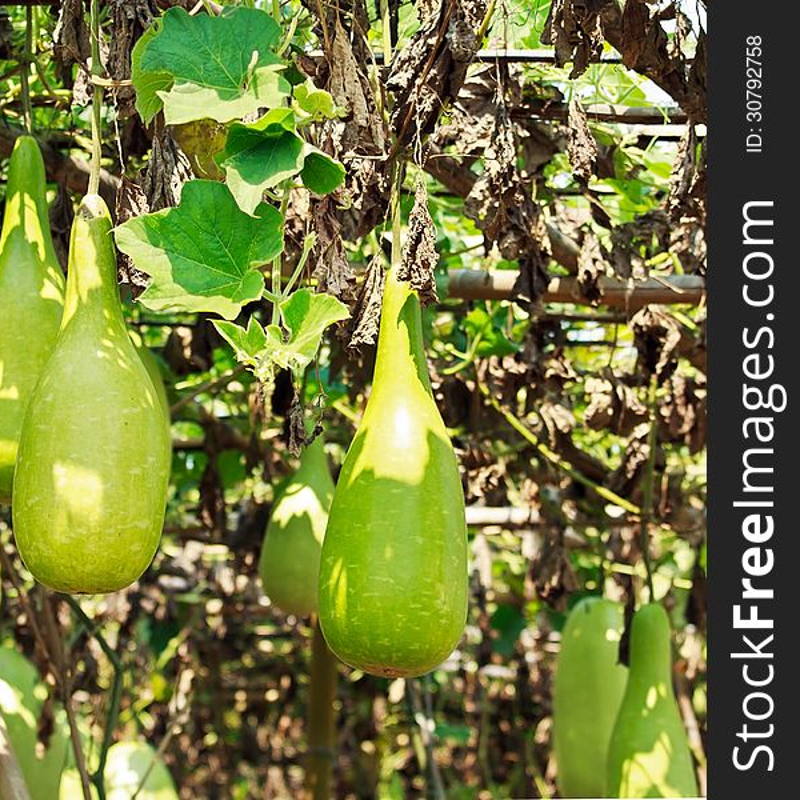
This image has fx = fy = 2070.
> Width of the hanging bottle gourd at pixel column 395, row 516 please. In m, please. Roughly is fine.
~0.10 metres
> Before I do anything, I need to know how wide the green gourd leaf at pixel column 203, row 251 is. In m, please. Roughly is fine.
~0.11 metres
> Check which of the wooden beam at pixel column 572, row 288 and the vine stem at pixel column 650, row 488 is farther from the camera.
the vine stem
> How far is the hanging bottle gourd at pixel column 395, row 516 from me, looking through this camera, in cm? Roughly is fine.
~151 centimetres
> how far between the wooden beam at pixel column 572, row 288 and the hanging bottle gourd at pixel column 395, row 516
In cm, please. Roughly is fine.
~97 centimetres
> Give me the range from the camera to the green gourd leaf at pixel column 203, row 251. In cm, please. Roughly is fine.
~140 centimetres
